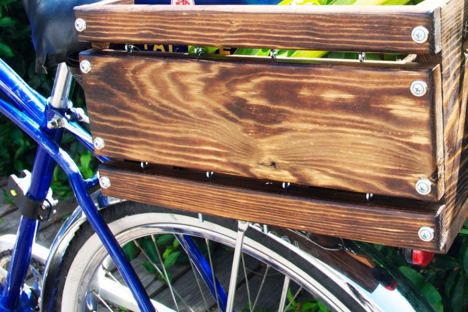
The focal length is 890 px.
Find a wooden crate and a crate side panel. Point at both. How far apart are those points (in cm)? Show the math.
Wooden crate: pixel (310, 112), depth ~ 71.6 cm
Crate side panel: pixel (264, 27), depth ~ 71.1 cm
Difference in the image plane ~ 7.7 cm
Depth difference = 71.6 - 71.1 = 0.5 cm
Straight-line distance = sqrt(difference in the image plane**2 + depth difference**2) = sqrt(7.7**2 + 0.5**2) = 7.7 cm
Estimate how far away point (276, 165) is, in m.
0.739
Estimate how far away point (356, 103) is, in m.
0.700
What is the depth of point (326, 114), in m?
0.712
